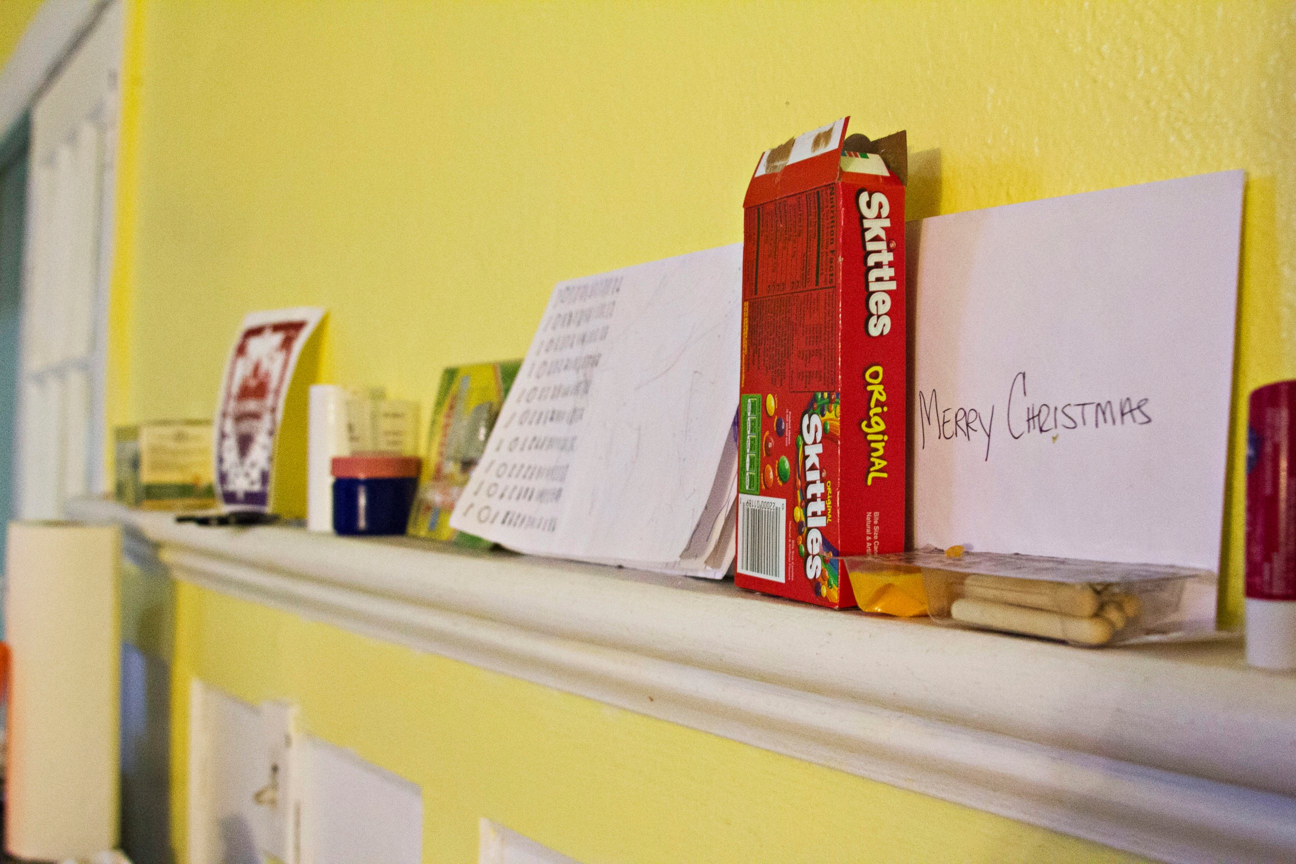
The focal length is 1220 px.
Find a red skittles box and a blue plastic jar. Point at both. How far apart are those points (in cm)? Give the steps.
Red skittles box: pixel (821, 365), depth ≈ 46.5 cm
Blue plastic jar: pixel (373, 492), depth ≈ 74.6 cm
Gap across the image ≈ 24.2 cm
Depth gap = 74.6 - 46.5 = 28.1 cm
Total distance = √(gap across the image² + depth gap²) = √(24.2² + 28.1²) = 37.1 cm
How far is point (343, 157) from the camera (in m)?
0.903
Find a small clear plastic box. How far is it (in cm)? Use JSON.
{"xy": [1058, 596], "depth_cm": 39.8}
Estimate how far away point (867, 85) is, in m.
0.533
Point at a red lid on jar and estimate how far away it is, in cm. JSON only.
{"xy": [376, 466], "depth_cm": 74.4}
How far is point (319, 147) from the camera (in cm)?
94.0
